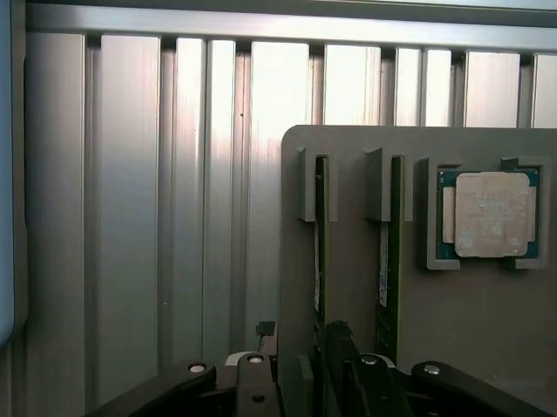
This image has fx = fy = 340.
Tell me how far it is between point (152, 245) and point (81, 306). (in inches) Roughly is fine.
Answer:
2 inches
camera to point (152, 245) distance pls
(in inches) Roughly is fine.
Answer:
7 inches
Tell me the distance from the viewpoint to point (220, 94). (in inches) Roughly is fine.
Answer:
7 inches
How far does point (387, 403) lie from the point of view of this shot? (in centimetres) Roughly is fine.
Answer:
8 centimetres
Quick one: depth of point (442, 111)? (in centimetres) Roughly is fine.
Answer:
19 centimetres
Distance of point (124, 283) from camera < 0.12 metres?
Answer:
no
